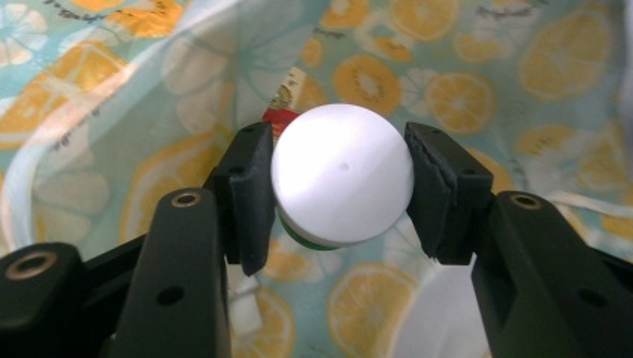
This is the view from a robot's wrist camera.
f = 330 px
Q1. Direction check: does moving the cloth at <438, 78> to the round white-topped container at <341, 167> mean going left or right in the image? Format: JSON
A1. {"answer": "left"}

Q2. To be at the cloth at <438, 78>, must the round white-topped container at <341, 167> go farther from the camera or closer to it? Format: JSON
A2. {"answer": "farther"}

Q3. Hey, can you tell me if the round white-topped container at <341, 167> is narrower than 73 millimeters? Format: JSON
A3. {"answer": true}

